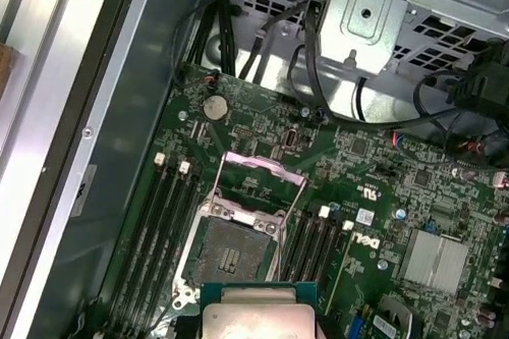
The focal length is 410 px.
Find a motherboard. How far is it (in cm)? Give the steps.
Position in the image: (256, 189)
Endpoints: (132, 201), (494, 320)
Apparent span = sqrt((494 - 132)^2 + (320 - 201)^2) = 381 px
Physical span: about 31.0 cm
Distance = focal length * physical span / apparent span = 410 * 31.0 / 381 = 33.4 cm
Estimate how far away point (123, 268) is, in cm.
32.2
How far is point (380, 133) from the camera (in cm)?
33.6
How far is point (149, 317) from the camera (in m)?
0.323
